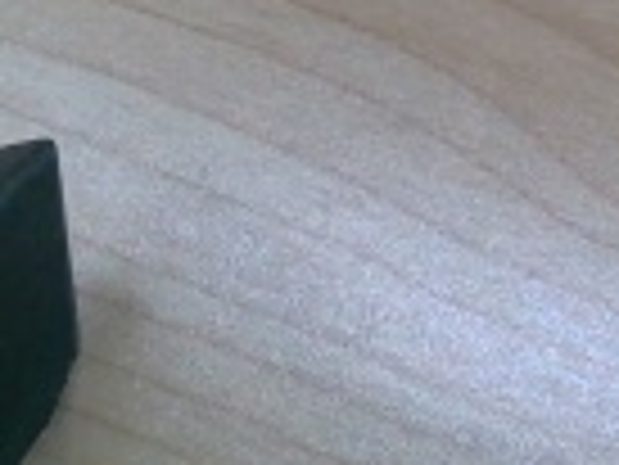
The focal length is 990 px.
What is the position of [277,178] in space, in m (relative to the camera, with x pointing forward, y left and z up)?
(0.108, 0.003, 0.006)

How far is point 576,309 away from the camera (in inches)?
3.92

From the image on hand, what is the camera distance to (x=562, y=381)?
97 mm

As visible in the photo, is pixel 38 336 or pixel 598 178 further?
pixel 598 178

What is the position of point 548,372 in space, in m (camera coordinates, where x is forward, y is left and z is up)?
(0.097, -0.024, -0.014)

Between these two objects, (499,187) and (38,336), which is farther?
(499,187)

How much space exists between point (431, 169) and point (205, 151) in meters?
0.025

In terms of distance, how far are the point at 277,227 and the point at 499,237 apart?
23mm

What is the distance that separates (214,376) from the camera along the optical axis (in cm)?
10.1

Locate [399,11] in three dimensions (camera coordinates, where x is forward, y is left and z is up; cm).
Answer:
(11.5, -1.1, 2.6)

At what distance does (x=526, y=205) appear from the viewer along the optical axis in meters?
0.104

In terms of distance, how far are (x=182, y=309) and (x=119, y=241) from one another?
0.035ft

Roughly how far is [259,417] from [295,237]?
0.062ft

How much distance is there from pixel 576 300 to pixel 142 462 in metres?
0.045

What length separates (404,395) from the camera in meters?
0.098

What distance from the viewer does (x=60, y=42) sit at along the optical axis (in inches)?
4.64

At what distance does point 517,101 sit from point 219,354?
0.140ft

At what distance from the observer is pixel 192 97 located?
11.3 centimetres

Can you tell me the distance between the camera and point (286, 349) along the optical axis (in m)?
0.101

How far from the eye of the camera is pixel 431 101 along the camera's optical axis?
0.110m

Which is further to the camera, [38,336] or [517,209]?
[517,209]
